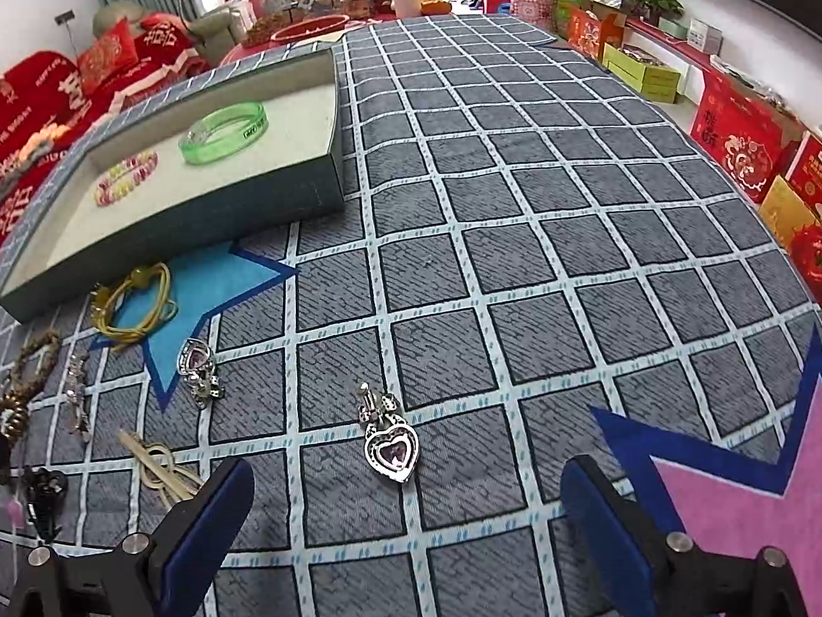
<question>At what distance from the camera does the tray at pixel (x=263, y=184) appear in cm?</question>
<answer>16.9 cm</answer>
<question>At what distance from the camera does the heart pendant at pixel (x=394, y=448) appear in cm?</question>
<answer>12.8 cm</answer>
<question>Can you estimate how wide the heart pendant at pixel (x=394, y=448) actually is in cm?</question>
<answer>1.7 cm</answer>
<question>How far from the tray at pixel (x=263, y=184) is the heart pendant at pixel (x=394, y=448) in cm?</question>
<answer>13.7 cm</answer>
